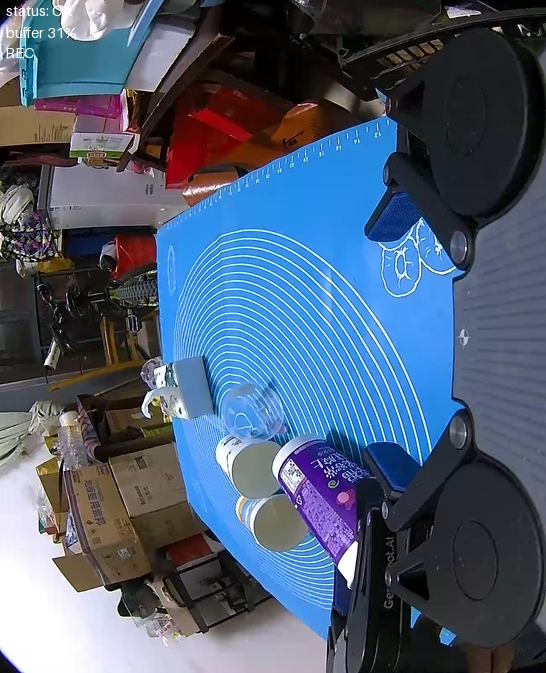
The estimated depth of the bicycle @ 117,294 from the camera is 87 centimetres.
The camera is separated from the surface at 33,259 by 148 centimetres.
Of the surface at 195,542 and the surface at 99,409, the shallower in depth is the surface at 195,542.
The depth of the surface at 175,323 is 55 centimetres.
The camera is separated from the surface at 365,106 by 60 centimetres.
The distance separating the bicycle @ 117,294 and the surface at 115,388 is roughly 140 centimetres.
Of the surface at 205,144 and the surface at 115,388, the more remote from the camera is the surface at 115,388.
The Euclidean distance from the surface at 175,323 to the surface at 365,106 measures 66 centimetres.
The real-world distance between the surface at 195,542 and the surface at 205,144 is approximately 154 centimetres.
